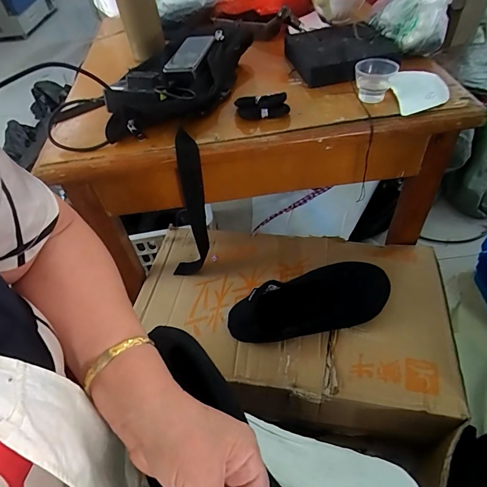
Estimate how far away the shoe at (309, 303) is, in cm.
58.4
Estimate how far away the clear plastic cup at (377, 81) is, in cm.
50.7
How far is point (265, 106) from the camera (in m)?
0.491
